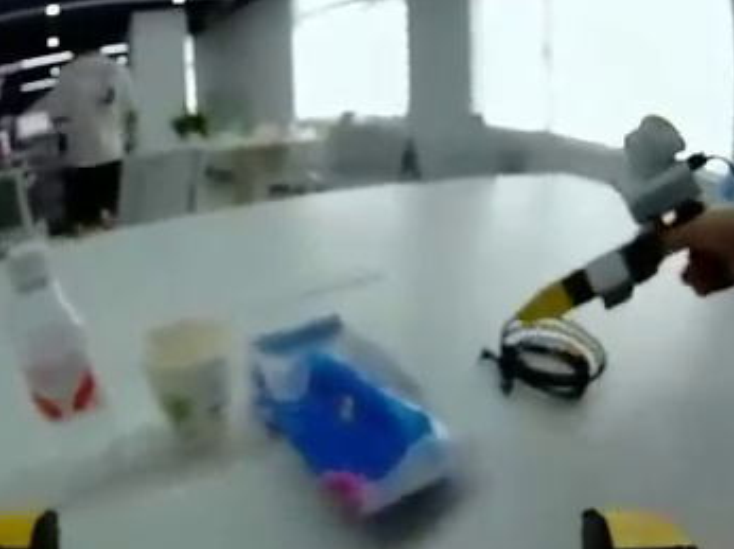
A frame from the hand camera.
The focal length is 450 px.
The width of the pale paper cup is 2.1 inches.
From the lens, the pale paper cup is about 13.2 inches away.
